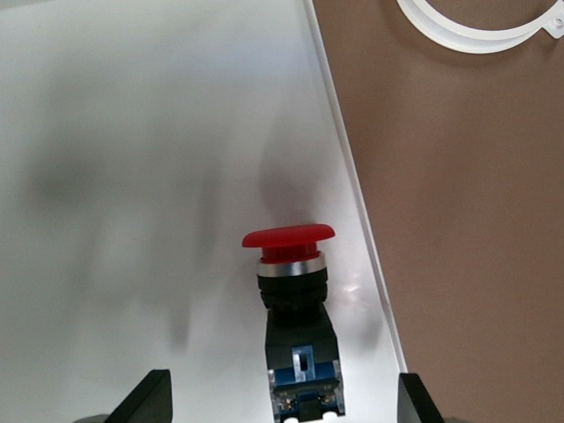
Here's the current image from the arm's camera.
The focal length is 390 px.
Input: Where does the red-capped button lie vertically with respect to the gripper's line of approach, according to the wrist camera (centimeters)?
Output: 5.7 centimeters up
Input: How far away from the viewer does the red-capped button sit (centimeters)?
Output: 17.4 centimeters
